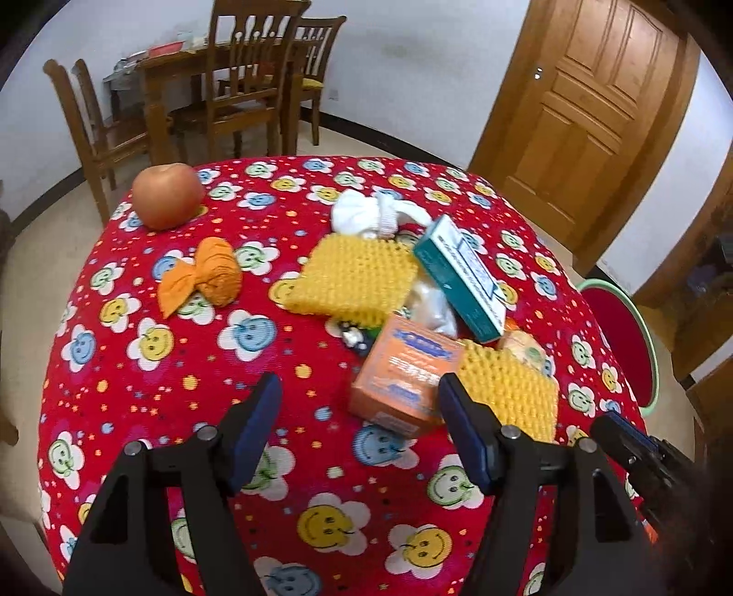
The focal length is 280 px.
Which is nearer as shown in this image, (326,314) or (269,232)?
(326,314)

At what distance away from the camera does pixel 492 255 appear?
27.4cm

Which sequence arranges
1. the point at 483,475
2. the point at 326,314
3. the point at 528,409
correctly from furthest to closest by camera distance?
the point at 326,314 > the point at 528,409 > the point at 483,475

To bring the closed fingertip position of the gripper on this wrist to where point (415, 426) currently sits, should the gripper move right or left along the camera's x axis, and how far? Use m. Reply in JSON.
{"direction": "right", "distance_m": 0.025}

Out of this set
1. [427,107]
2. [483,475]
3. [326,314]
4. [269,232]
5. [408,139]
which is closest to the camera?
[483,475]

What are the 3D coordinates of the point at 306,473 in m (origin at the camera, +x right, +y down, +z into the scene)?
(-0.030, 0.090, 0.128)

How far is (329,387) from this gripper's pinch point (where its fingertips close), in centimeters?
4.1

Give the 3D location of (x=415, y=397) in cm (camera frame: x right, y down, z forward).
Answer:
(2.4, 4.3, 12.2)

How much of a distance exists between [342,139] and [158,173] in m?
1.900

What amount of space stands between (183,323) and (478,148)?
169.5 centimetres

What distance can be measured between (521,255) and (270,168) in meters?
0.323

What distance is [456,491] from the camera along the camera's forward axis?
130 mm

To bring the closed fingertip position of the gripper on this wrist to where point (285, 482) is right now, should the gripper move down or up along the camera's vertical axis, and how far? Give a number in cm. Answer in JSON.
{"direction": "down", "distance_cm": 5.9}

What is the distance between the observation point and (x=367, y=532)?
111 millimetres

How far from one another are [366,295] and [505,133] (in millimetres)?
1781

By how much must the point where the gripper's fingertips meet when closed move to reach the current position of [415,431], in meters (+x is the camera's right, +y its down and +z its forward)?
(0.027, 0.030, 0.000)

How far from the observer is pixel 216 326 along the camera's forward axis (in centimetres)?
17.1

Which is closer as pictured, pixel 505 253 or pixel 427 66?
pixel 505 253

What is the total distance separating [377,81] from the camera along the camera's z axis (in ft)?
4.696

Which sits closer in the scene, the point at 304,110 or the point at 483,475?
the point at 483,475

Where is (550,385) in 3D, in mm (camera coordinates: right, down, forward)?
(116, 51, 142)

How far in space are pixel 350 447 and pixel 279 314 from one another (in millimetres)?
99

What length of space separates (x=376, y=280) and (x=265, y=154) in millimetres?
1672

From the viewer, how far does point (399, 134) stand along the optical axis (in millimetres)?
1615

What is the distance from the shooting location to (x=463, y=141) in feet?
4.596

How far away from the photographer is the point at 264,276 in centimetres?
20.5

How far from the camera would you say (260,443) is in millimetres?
85
